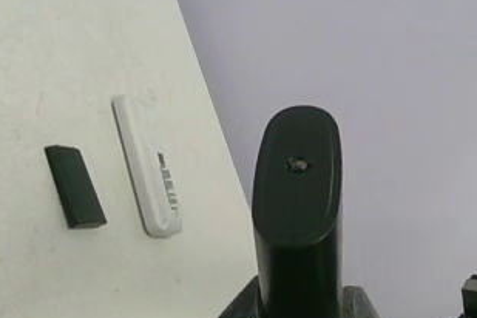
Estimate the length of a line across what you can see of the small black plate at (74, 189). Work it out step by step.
Actual span ≈ 6.4 cm
Edges: (61, 145), (88, 227)
Apparent span = √((88 − 61)² + (227 − 145)²) = 86 px
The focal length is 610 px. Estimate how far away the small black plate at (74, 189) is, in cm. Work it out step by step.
Depth = focal length × actual span / apparent span = 610 × 6.4 / 86 = 45.4 cm
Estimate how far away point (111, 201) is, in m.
0.498
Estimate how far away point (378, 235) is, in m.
0.841
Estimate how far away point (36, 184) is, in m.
0.414
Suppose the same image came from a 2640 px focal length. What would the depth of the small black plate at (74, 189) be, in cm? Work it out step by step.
Depth = focal length × actual span / apparent span = 2640 × 6.4 / 86 = 196.5 cm
